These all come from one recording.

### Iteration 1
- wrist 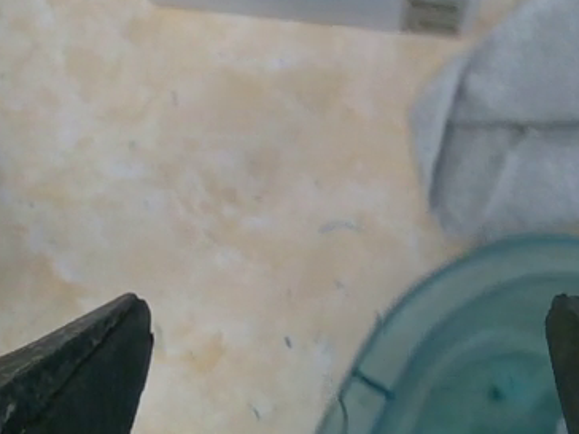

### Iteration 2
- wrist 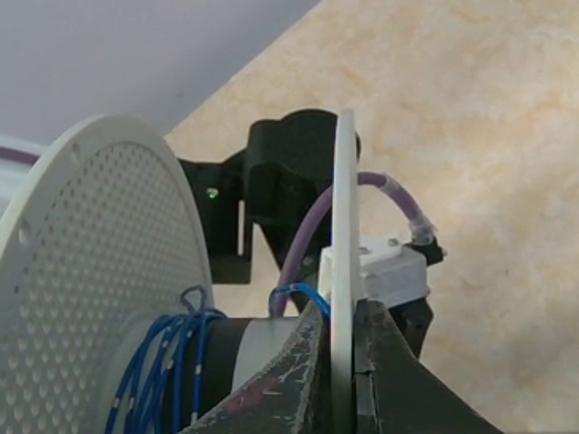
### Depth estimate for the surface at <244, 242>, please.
47.6cm

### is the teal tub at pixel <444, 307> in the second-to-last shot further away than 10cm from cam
yes

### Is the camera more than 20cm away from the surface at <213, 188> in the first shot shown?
yes

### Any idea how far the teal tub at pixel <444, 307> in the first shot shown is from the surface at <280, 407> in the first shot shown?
11.0cm

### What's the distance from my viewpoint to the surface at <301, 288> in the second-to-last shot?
32.4cm

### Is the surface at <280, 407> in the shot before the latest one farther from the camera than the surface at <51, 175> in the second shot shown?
yes

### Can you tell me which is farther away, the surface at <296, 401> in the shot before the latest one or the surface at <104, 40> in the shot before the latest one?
the surface at <104, 40> in the shot before the latest one

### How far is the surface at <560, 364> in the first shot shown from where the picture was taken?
13.7cm

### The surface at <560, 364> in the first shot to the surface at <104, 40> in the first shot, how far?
29.5cm

